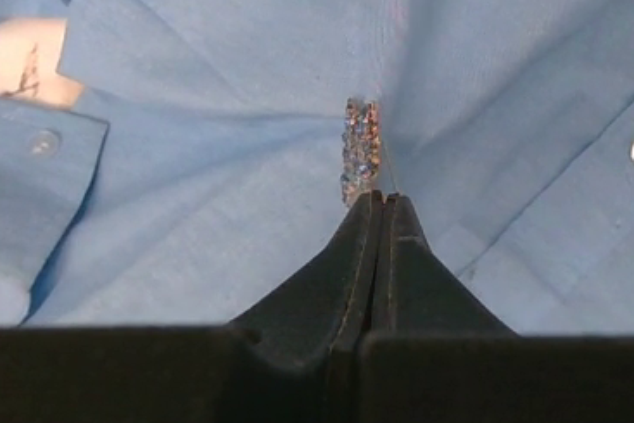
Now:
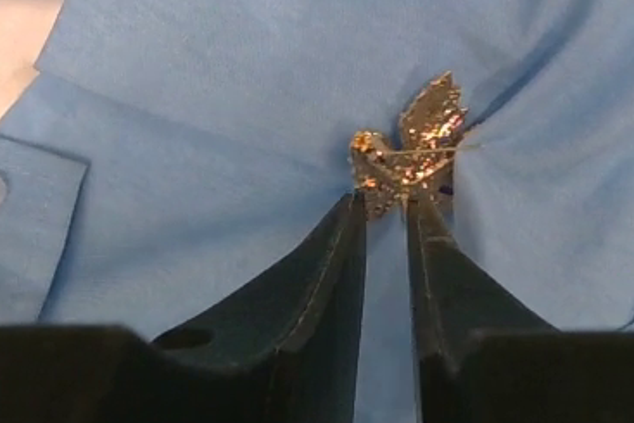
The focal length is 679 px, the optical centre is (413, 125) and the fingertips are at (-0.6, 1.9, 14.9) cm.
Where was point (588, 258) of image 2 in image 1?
[463, 199]
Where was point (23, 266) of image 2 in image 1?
[65, 191]
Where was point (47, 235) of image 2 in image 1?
[81, 171]
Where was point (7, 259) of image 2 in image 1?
[56, 186]
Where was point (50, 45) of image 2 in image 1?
[63, 58]
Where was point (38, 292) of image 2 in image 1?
[73, 208]
